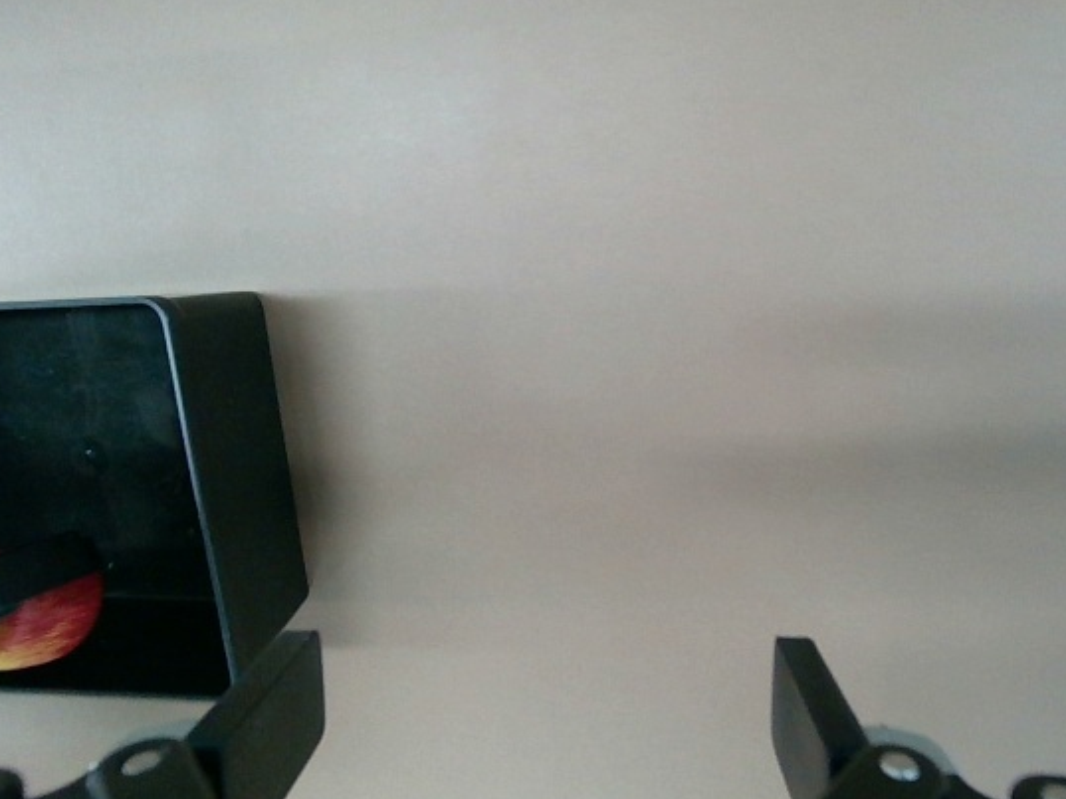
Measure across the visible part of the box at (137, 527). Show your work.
True span ≈ 24.6 cm
Edges: (137, 298), (137, 692)
Apparent span = 692 - 298 = 394 px
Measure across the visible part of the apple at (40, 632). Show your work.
True span ≈ 4.2 cm
Edges: (25, 601), (54, 659)
Apparent span = √((54 - 25)² + (659 - 601)²) = 65 px
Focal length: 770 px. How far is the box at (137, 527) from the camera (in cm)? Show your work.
Depth = focal length · true span / apparent span = 770 · 24.6 / 394 = 48.1 cm
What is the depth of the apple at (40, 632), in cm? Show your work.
Depth = focal length · true span / apparent span = 770 · 4.2 / 65 = 49.8 cm
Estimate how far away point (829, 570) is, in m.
0.482
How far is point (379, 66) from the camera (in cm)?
45.0
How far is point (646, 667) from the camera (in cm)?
51.6
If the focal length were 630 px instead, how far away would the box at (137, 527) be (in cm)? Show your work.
Depth = focal length · true span / apparent span = 630 · 24.6 / 394 = 39.3 cm
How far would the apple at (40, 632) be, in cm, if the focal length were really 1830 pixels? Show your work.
Depth = focal length · true span / apparent span = 1830 · 4.2 / 65 = 118.2 cm
